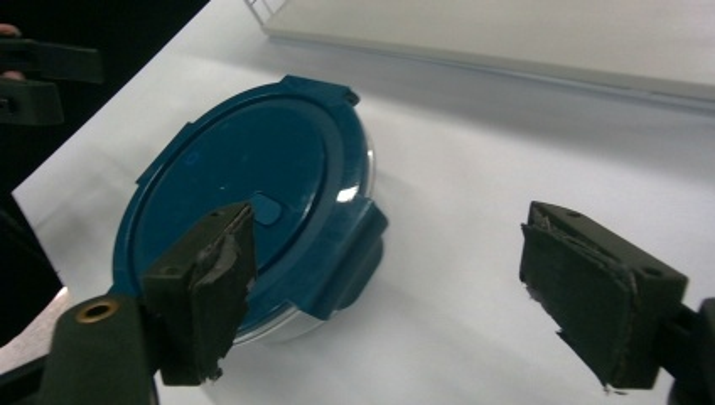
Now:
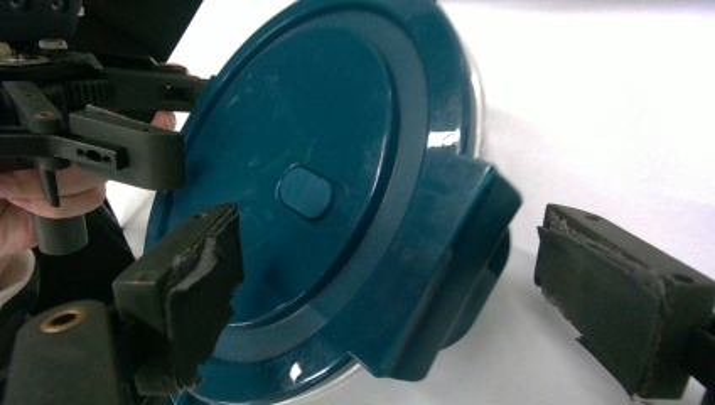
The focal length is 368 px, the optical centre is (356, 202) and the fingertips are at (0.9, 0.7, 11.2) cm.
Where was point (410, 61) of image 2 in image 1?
[333, 138]
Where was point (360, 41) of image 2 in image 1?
[305, 121]
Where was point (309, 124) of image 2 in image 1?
[266, 166]
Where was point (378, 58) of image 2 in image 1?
[315, 133]
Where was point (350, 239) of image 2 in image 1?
[289, 237]
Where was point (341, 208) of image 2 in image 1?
[287, 220]
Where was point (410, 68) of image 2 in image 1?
[333, 142]
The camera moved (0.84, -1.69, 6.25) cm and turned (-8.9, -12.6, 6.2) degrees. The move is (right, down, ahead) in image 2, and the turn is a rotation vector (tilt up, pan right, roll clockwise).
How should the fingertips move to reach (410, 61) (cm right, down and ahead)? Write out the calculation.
Match in image 1: (333, 138)
Lens distortion: small, but the parallax is too slight for a reliable depth
Estimated depth ≈ 10.1 cm
Right of the camera = (x − centre x) × depth ÷ focal length = (410 − 356) × 10.1 ÷ 368 = 1.5 cm
Down from the camera = (y − centre y) × depth ÷ focal length = (61 − 202) × 10.1 ÷ 368 = -3.9 cm
From the fingertips = (right, down, depth) − fingertips = (1.5, -3.9, 10.1) − (0.9, 0.7, 11.2) = (0.6, -4.6, -1.1) cm
Would closing now pinch that exact spot? no
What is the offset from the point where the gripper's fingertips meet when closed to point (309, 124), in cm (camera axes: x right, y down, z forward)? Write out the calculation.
Match in image 1: (266, 166)
Lens distortion: small
Corrected for the turn = (266, 166) rotated by (8.9, 12.6, -6.2) degrees = (341, 114)
Parallax in x = 341 − 309 = 32 px
Pixels from centre = 341 − 356 = -15 px
Depth = (focal length × move right − pixels from centre × move ahead) ÷ parallax = (368 × 0.84 − (-15) × 6.25) ÷ 32 = (309.12 − (-93.75)) ÷ 32 = 402.87 ÷ 32 = 12.6 cm
Right of the camera = (x − centre x) × depth ÷ focal length = (309 − 356) × 12.6 ÷ 368 = -1.6 cm
Down from the camera = (y − centre y) × depth ÷ focal length = (124 − 202) × 12.6 ÷ 368 = -2.7 cm
From the fingertips = (right, down, depth) − fingertips = (-1.6, -2.7, 12.6) − (0.9, 0.7, 11.2) = (-2.5, -3.4, 1.4) cm
Would closing now pinch that exact spot? no
